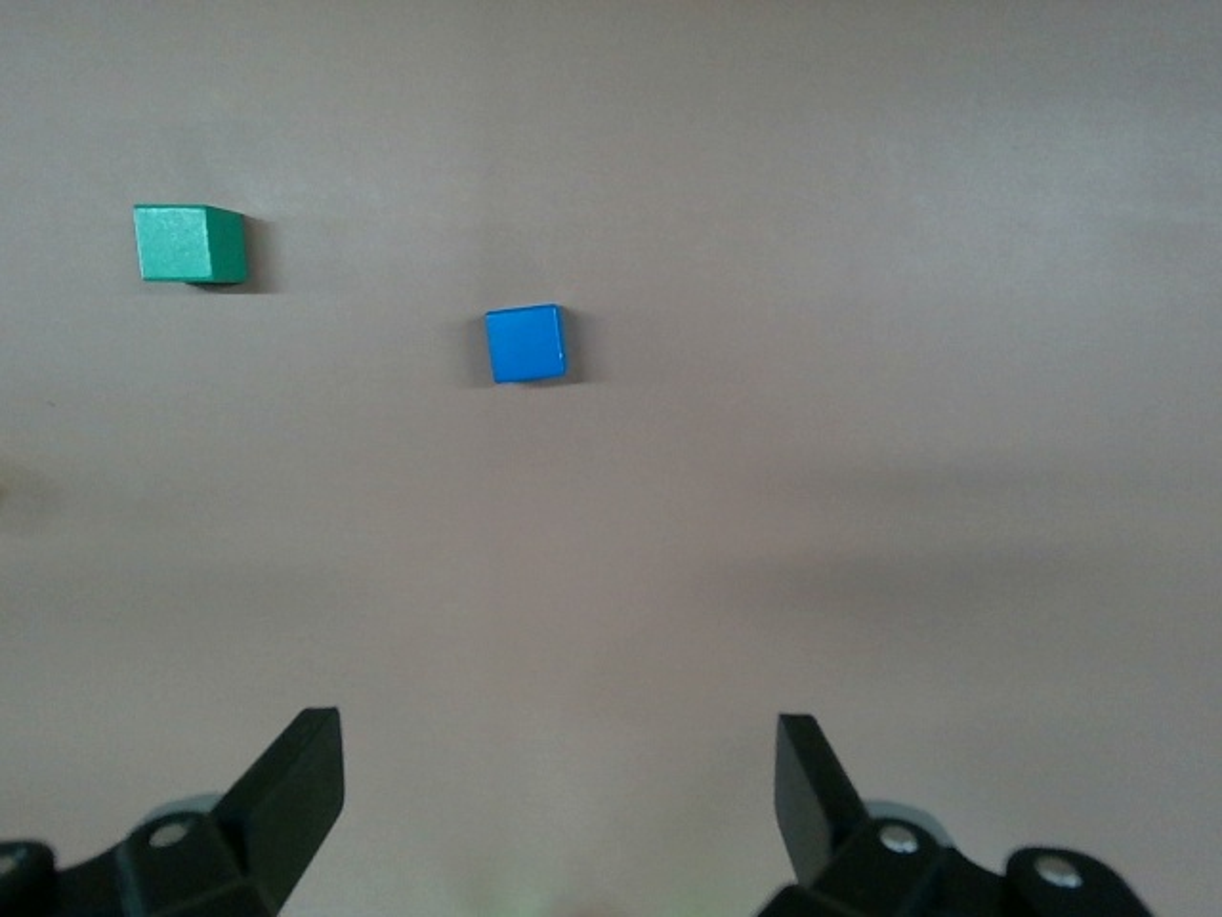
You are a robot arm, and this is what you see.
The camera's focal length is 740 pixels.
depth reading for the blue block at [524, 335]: 0.509 meters
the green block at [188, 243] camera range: 0.491 meters
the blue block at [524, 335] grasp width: 0.052 meters
